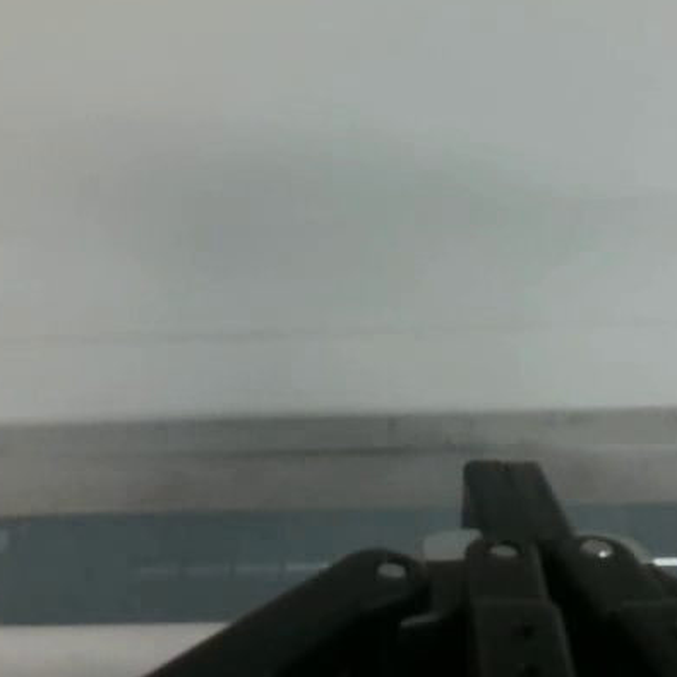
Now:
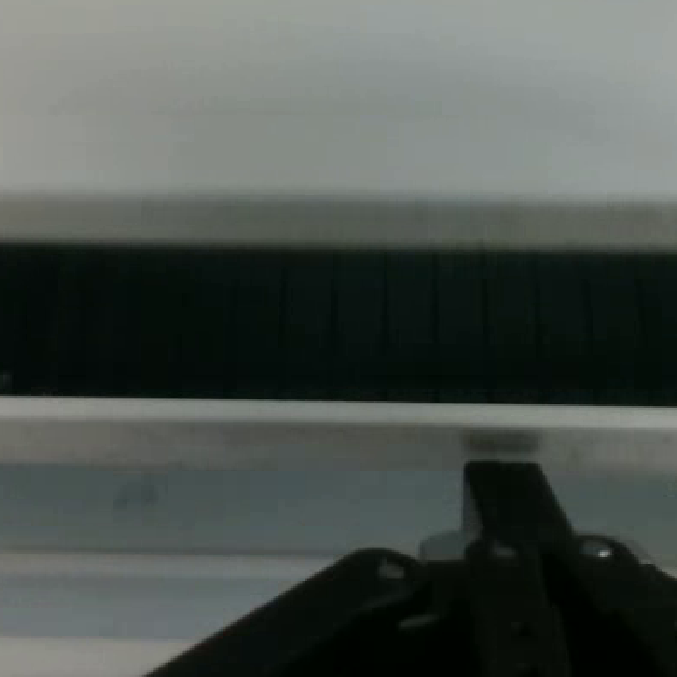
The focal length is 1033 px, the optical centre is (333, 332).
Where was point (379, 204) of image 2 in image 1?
[363, 420]
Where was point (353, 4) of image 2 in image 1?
[336, 241]
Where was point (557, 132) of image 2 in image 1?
[509, 352]
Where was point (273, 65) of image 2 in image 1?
[270, 299]
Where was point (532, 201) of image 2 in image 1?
[490, 414]
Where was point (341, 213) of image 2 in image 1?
[332, 427]
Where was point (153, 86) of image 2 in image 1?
[171, 322]
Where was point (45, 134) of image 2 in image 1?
[82, 369]
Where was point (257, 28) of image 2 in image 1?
[256, 266]
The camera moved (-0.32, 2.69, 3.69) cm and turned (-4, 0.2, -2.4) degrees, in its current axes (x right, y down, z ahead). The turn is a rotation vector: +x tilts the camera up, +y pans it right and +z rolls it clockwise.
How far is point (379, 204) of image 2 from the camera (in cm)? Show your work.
Match in image 1: (363, 420)
Lens distortion: small
With the camera's turn undone = (363, 420) rotated by (4, -0.2, 2.4) degrees = (357, 349)
Disparity in y = 349 - 204 = 145 px
Pixels from centre = 349 - 332 = 17 px
Depth = (focal length * move down - pixels from centre * move ahead) / disparity = (1033 * 2.69 - 17 * 3.69) / 145 = (2778.77 - 62.73) / 145 = 2716.04 / 145 = 18.7 cm
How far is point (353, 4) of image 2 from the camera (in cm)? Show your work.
Match in image 1: (336, 241)
Lens distortion: small
With the camera's turn undone = (336, 241) rotated by (4, -0.2, 2.4) degrees = (338, 168)
Disparity in y = 168 - 4 = 164 px
Pixels from centre = 168 - 332 = -164 px
Depth = (focal length * move down - pixels from centre * move ahead) / disparity = (1033 * 2.69 - (-164) * 3.69) / 164 = (2778.77 - (-605.16)) / 164 = 3383.93 / 164 = 20.6 cm
